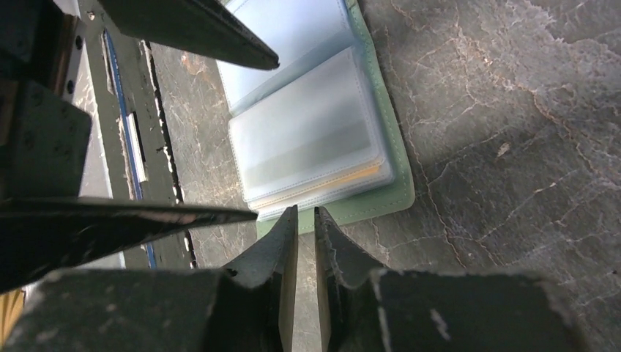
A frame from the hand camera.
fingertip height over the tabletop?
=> 2.7 cm
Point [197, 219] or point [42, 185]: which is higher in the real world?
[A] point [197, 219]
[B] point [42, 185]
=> B
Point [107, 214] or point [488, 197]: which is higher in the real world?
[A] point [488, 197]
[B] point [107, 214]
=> B
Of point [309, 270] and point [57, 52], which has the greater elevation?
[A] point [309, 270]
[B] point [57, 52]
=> B
